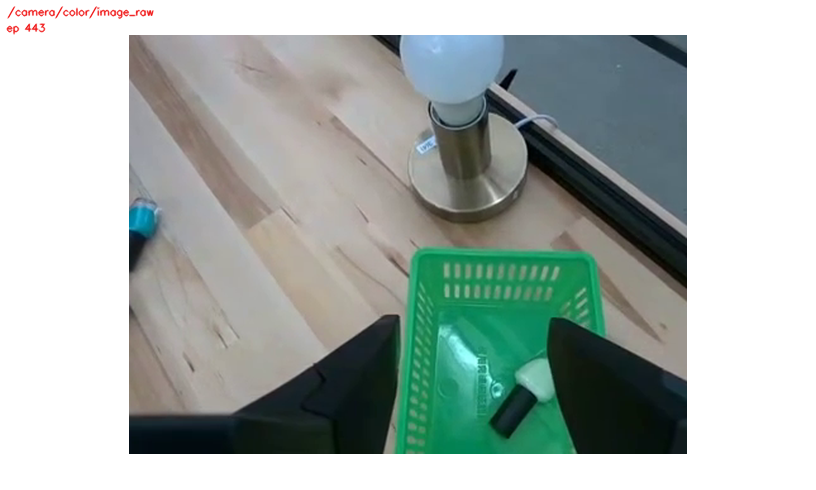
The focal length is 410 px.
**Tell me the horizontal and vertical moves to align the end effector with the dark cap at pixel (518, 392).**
right by 4.2 cm and down by 11.3 cm

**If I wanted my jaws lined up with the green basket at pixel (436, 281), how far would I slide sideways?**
left by 1.0 cm

